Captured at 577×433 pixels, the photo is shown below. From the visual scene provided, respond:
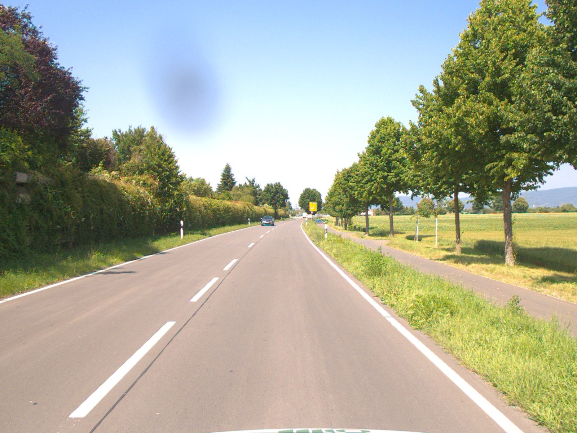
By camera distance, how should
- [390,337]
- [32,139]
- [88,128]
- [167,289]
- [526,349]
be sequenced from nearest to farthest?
[526,349]
[390,337]
[167,289]
[32,139]
[88,128]

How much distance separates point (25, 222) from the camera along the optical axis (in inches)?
656

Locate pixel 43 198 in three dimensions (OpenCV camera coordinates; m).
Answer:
(-7.63, -0.54, 18.22)

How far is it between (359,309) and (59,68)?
14.6m

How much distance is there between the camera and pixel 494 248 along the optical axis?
36.4 m

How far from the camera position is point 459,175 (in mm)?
28399

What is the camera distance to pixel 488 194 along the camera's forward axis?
31334 mm

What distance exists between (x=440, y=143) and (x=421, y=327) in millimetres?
17660

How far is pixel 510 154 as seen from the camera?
23393 millimetres

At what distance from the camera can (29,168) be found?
17.7m

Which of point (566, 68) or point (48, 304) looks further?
point (566, 68)

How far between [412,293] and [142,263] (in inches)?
427

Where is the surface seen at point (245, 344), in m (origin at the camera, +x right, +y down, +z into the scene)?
(-0.53, 1.47, 7.06)

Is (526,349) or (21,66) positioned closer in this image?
(526,349)

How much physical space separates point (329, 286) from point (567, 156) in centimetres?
824

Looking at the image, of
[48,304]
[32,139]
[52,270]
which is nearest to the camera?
[48,304]

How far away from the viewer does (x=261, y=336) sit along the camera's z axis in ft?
24.6

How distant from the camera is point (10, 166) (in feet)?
52.4

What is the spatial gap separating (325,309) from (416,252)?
982 inches

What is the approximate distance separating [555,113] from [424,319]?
38.1ft

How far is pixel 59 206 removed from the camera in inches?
748

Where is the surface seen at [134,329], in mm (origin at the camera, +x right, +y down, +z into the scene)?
(-2088, 1454, 7907)

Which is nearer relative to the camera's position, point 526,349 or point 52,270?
point 526,349
